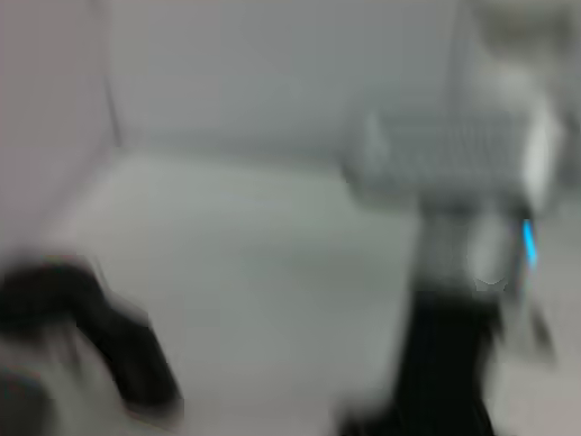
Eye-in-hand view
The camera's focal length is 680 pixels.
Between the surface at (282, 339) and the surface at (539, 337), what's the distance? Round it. Roughly 22 centimeters.
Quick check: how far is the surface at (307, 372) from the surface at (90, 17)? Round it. Roughly 47 centimeters.
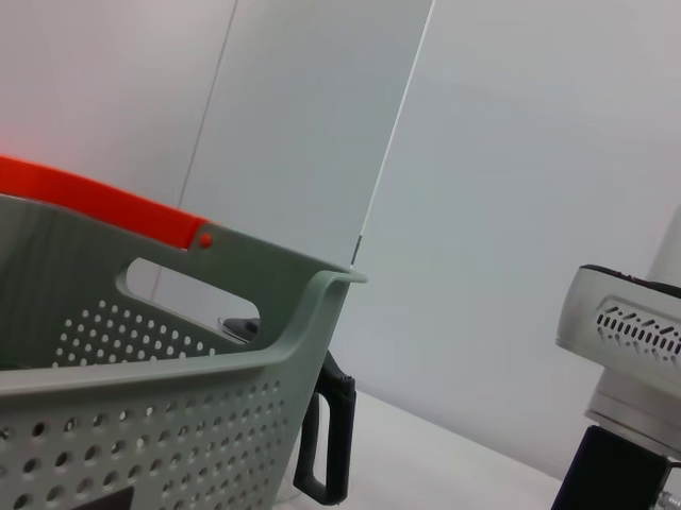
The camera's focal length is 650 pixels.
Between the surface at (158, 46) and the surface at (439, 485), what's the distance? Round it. Roughly 48 centimeters.
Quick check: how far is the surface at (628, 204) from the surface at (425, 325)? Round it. Roughly 29 centimeters.
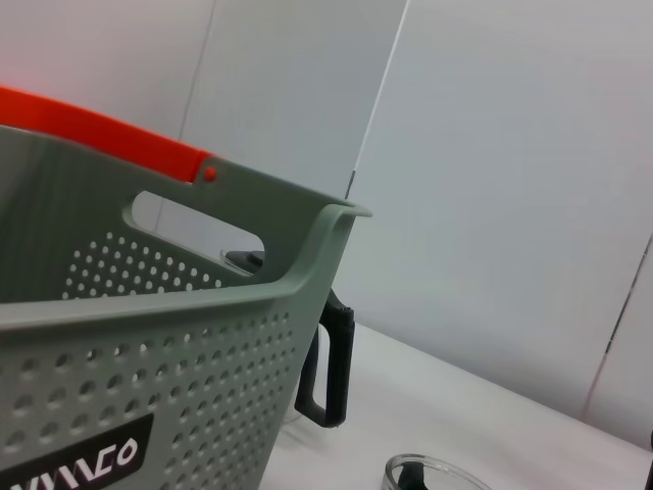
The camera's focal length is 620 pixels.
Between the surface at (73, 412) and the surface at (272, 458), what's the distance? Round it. Roughly 29 centimeters.
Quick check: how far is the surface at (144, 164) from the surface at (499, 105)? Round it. Roughly 56 centimeters.
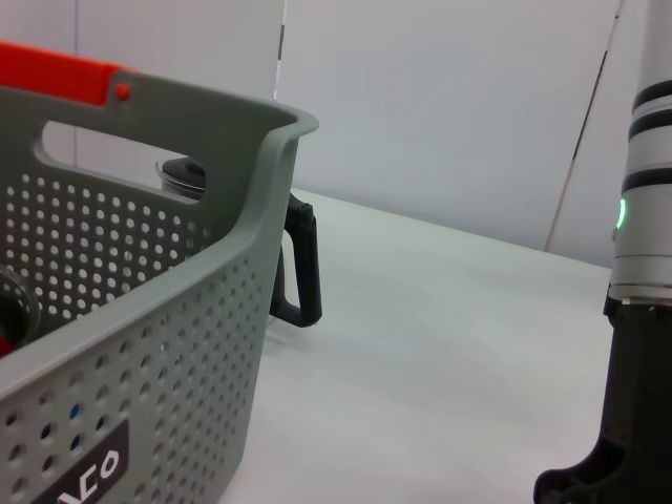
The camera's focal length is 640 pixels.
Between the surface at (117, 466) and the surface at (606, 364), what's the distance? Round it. Roughly 45 centimeters.
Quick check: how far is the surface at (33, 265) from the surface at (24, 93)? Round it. Roughly 10 centimeters.
